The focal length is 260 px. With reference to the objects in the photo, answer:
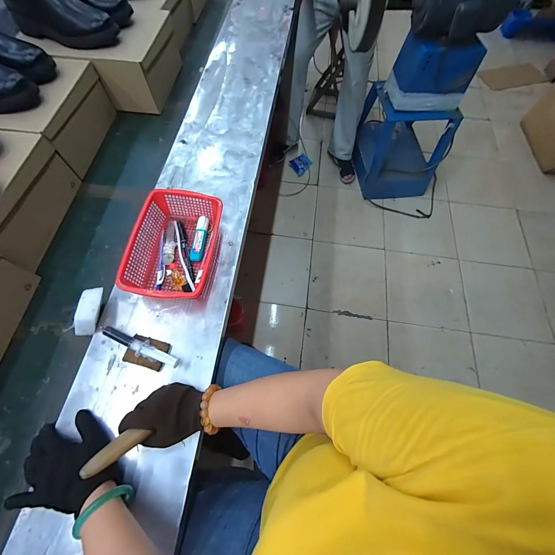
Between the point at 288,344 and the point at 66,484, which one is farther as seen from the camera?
the point at 288,344

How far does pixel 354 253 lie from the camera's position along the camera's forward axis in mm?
1468

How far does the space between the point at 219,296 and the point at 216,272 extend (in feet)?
0.17

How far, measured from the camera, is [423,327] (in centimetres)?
129.5

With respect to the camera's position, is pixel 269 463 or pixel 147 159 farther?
pixel 147 159

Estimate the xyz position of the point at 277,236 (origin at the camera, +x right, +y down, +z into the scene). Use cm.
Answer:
(0.2, -23.3, 147.6)

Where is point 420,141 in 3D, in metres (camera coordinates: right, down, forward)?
(0.881, -0.839, 1.596)

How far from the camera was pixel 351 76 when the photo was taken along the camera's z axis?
1.32 meters

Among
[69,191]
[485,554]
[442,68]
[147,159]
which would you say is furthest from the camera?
[442,68]

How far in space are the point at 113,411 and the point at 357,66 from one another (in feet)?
5.49

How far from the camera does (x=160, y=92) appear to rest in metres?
0.74

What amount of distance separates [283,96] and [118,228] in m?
1.28

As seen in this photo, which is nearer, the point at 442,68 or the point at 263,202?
the point at 442,68

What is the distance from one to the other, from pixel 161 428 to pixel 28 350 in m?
0.33

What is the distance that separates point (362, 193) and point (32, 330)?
1607 millimetres

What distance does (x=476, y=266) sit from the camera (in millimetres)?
1425

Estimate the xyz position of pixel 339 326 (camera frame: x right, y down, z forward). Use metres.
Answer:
(0.303, 0.239, 1.281)

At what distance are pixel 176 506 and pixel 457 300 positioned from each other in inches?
56.92

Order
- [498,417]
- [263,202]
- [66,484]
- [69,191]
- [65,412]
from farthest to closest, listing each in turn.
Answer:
[263,202]
[69,191]
[65,412]
[66,484]
[498,417]

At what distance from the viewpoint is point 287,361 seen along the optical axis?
121.8 centimetres

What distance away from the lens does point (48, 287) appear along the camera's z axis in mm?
538

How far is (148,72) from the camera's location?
650 millimetres

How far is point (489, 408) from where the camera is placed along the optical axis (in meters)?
0.15
